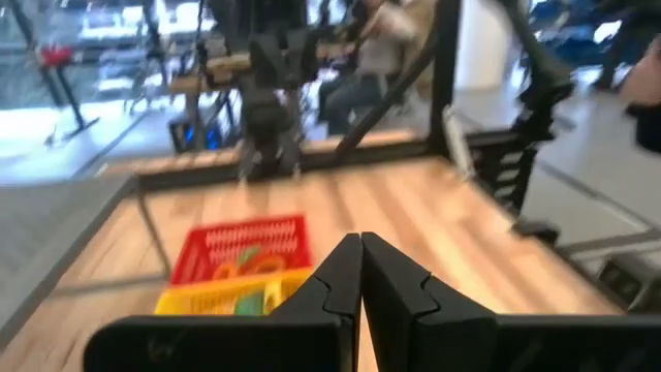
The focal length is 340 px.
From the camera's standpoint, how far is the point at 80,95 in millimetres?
3759

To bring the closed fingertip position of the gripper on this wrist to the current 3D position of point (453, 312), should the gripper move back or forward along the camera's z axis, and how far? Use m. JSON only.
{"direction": "back", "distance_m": 0.051}

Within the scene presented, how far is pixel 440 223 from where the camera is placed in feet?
1.676

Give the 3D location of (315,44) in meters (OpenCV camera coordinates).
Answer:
(-0.019, -0.163, 0.377)

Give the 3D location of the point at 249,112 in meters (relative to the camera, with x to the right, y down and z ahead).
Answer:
(-0.151, -0.140, 0.606)

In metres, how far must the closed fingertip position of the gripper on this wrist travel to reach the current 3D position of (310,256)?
0.278

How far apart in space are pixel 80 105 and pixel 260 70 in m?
4.524

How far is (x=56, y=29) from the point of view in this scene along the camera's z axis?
11.425ft

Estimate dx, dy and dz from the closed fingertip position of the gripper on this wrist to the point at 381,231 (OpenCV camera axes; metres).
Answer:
(0.063, 0.045, 0.392)

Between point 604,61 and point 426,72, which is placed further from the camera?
point 604,61

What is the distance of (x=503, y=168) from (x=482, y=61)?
367.5cm

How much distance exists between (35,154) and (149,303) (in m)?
3.953

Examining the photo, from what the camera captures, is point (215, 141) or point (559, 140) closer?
point (215, 141)

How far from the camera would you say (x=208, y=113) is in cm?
229.4

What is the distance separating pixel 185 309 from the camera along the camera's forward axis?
34.3 centimetres

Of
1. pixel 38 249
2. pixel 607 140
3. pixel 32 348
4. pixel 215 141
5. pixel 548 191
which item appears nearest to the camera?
pixel 38 249

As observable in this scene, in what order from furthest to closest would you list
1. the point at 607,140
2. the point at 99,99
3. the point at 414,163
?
1. the point at 99,99
2. the point at 607,140
3. the point at 414,163

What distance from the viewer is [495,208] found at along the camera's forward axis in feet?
1.765

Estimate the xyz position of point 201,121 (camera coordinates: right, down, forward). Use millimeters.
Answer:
(-806, -418, 2055)

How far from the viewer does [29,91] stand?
3.686m

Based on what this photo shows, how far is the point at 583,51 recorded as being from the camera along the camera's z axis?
12.752 ft

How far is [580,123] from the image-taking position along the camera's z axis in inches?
127.24

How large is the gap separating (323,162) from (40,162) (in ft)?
11.723

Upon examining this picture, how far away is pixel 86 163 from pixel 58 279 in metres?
3.409

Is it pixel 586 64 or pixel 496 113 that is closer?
pixel 496 113

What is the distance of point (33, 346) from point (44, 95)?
4.615 metres

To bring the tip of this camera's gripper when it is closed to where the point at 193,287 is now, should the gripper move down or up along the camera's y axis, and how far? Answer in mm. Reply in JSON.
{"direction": "down", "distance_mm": 82}
